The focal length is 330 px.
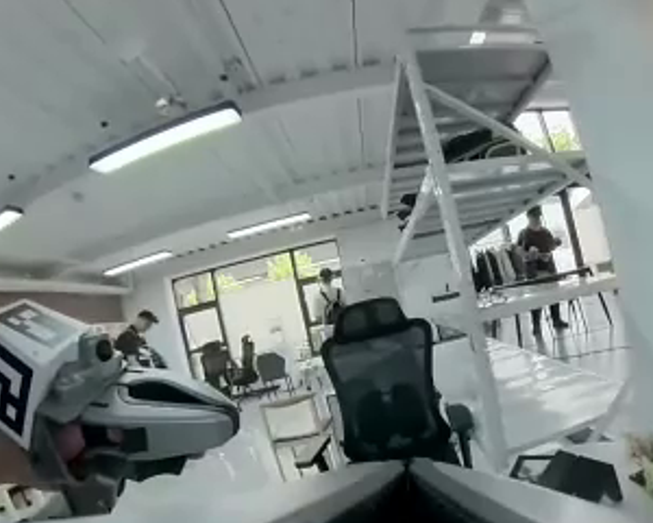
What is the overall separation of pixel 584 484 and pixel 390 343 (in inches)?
41.67

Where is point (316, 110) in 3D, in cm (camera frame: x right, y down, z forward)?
(-12.8, -137.4, 295.4)

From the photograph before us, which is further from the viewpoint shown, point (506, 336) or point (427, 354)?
point (506, 336)

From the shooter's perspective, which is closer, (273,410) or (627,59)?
(627,59)

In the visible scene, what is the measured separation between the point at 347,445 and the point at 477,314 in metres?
0.939

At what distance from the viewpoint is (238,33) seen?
1944mm

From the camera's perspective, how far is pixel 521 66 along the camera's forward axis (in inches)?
39.40

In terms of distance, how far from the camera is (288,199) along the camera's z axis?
4424mm

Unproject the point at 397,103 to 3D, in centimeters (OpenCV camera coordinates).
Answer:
(24.5, -60.7, 118.7)

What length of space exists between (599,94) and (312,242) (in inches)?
167.49

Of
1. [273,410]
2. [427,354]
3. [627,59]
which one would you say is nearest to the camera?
[627,59]

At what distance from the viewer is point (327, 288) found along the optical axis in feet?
14.586

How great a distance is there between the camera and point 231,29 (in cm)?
189.8

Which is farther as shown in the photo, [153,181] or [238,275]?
[238,275]

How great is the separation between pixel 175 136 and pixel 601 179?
2478 mm

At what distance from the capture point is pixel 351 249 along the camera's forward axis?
4.726 metres

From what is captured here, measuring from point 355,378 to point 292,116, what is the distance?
2494 millimetres

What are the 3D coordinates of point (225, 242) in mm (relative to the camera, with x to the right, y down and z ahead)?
(-1486, -280, 4945)

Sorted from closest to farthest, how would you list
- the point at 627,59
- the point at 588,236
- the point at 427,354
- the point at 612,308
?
the point at 627,59
the point at 427,354
the point at 612,308
the point at 588,236

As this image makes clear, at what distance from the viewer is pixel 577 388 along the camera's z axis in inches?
36.12

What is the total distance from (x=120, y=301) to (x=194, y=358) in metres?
1.575

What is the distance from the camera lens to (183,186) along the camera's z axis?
12.691 ft

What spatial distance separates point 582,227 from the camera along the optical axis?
13.262ft
